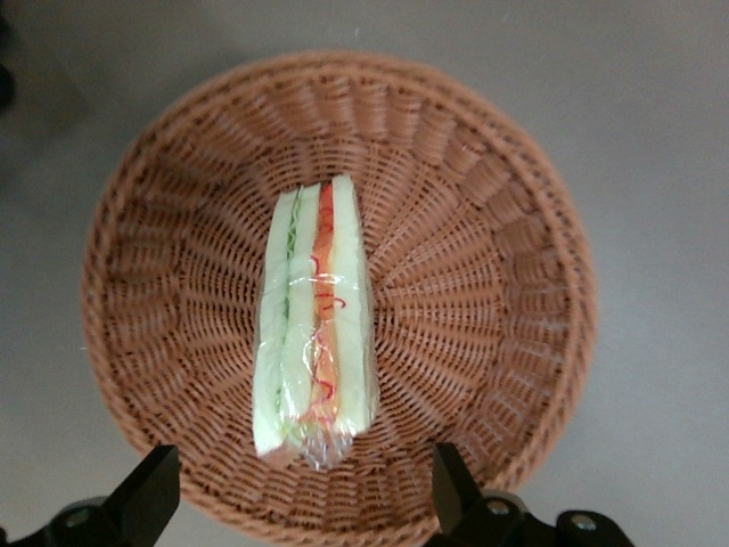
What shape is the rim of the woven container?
Round, roughly circular
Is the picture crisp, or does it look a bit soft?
It looks a bit soft, with fine details slightly blurred.
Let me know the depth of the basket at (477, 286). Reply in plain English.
It's 11.5 in away.
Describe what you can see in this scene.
A wrapped sandwich with pale bread and green and orange-red fillings lies in a round brown woven basket. The basket sits on a plain grey surface. Two black gripper fingers reach in from the bottom of the view.
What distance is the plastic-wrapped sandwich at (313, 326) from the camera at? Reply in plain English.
9.2 in.
